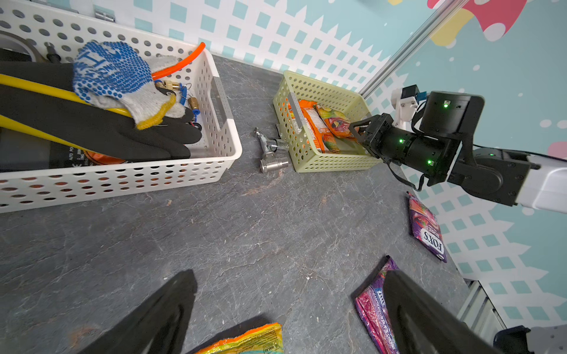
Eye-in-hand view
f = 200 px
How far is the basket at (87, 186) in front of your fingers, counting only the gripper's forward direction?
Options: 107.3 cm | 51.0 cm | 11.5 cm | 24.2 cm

11.5 cm

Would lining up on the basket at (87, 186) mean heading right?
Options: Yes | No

No

